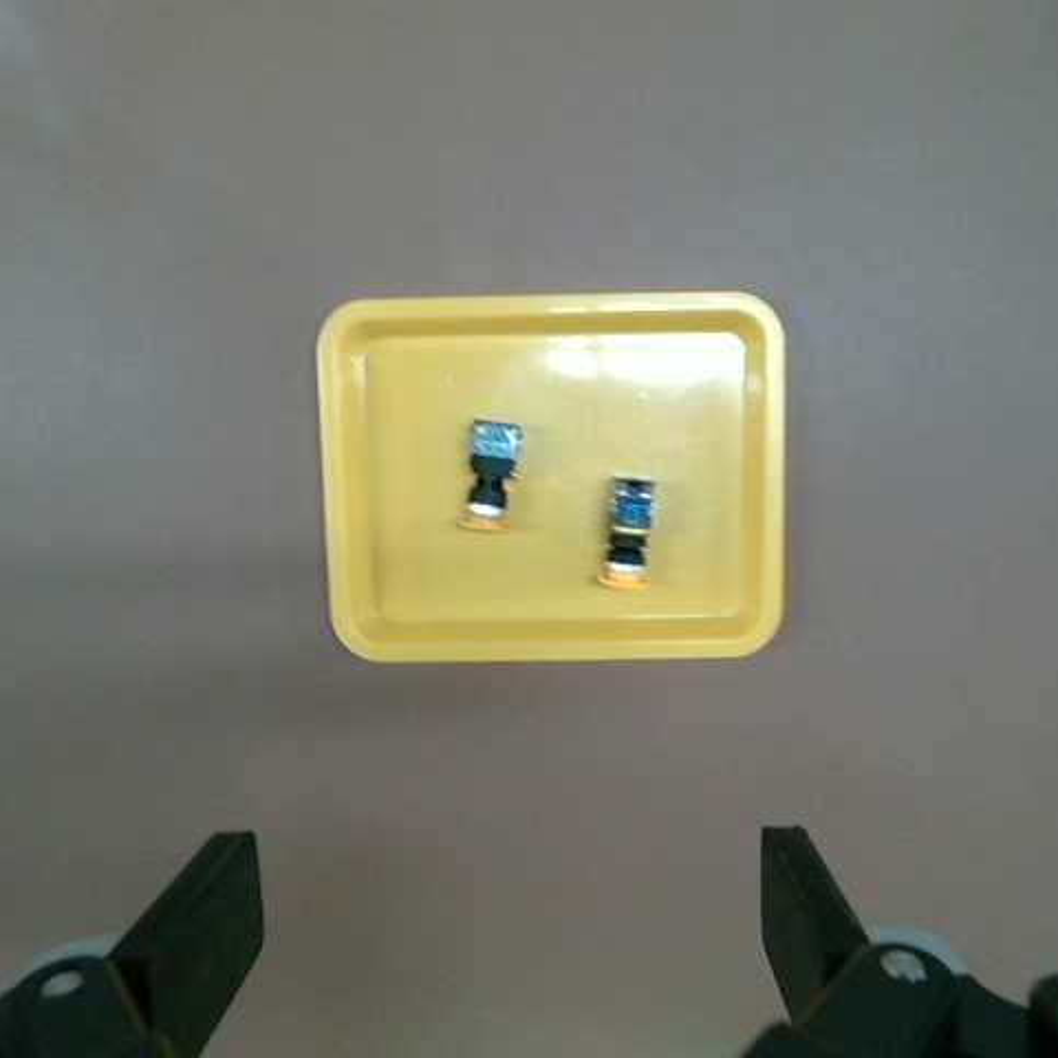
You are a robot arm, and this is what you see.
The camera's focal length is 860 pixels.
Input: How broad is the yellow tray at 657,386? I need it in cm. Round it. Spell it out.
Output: thirty-three centimetres
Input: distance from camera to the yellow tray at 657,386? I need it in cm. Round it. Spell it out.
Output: sixty-four centimetres
